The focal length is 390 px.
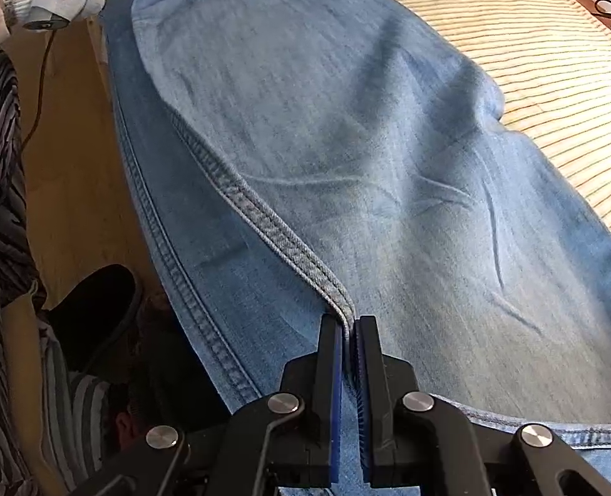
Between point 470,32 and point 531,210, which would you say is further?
point 470,32

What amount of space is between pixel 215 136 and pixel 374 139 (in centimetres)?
9.3

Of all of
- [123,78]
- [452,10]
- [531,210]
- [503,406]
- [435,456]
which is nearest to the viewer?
[435,456]

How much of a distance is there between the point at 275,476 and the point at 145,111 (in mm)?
242

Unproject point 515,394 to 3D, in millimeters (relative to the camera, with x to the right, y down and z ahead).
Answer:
(96, 70, 152)

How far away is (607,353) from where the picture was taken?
16.1cm

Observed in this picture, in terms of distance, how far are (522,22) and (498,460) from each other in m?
0.405

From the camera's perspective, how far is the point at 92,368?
42.9 centimetres

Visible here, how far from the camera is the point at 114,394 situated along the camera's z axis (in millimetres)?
348

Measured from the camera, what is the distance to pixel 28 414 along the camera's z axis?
0.780 feet

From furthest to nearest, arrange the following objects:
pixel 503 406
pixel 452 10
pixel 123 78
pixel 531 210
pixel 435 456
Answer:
pixel 452 10 > pixel 123 78 > pixel 531 210 > pixel 503 406 > pixel 435 456

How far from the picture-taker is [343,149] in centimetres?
21.0

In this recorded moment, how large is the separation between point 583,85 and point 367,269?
28.2cm

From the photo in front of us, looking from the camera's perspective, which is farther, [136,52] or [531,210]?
[136,52]

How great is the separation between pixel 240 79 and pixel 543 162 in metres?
0.210

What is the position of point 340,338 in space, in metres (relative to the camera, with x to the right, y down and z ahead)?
(0.010, 0.027, 0.115)

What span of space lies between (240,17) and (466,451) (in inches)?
13.15

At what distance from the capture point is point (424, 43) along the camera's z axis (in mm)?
258

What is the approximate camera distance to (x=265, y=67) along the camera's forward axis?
9.96 inches

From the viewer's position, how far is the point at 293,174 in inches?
8.07

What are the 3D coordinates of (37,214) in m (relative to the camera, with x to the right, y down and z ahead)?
(-0.618, -0.067, 0.733)

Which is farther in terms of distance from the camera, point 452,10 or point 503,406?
point 452,10

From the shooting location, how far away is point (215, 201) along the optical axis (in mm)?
200
